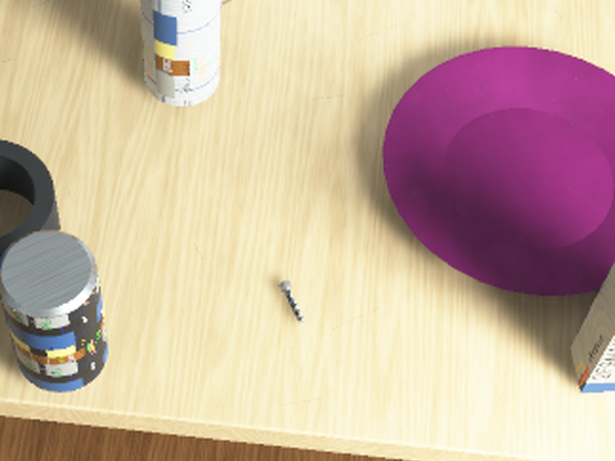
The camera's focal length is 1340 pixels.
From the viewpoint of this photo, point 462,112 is 43.3 inches away.
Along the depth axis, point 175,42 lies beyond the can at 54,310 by 6.6 inches.
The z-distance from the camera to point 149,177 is 41.5 inches.
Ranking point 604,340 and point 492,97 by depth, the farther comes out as point 492,97.
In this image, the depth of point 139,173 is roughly 41.6 inches.
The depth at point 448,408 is 38.0 inches.
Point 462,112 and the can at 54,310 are 16.0 inches apart.
